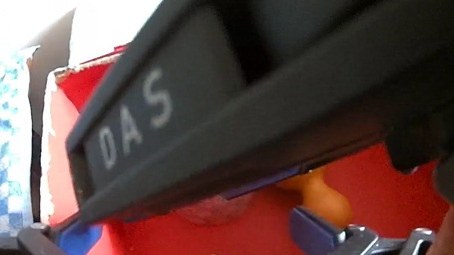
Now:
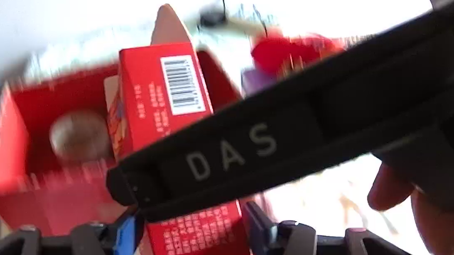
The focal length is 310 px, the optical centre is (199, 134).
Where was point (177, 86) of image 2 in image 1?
out of view
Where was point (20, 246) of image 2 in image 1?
on the gripper
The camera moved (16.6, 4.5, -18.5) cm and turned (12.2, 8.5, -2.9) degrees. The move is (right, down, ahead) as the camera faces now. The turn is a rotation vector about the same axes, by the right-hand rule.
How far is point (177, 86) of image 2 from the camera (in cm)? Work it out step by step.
In image 1: out of view, so can't triangulate
Estimated depth ≈ 15.4 cm
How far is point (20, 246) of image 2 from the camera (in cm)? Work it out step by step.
In image 1: it moves with the camera, so can't triangulate
Estimated depth ≈ 7.8 cm
